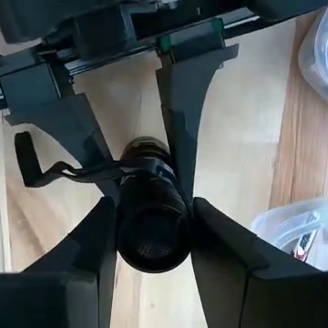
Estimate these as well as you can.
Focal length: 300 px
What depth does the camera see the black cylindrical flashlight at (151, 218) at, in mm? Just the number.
87
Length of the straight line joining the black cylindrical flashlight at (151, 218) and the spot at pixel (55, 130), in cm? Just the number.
6.3
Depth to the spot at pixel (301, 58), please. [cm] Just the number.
18.3
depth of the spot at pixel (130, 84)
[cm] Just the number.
18.2
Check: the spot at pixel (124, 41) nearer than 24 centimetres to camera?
yes
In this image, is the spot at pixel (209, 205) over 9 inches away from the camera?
no
